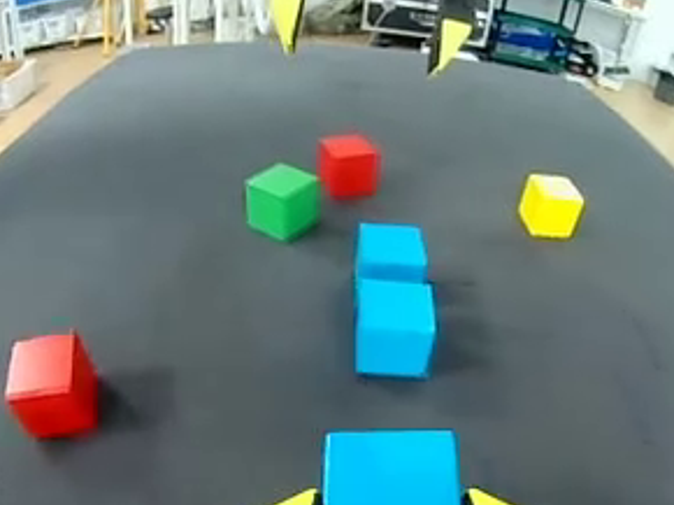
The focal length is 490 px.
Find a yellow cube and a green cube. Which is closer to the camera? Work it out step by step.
Yellow cube: at (551, 201), depth ≈ 30.1 cm
Green cube: at (280, 194), depth ≈ 25.3 cm
Depths: 25.3 < 30.1
Answer: green cube
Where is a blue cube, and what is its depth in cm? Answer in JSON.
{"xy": [391, 485], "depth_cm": 9.8}
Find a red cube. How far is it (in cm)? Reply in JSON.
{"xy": [52, 371], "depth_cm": 15.0}
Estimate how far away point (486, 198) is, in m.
0.34
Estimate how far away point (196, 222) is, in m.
0.27
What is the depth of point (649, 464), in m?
0.20
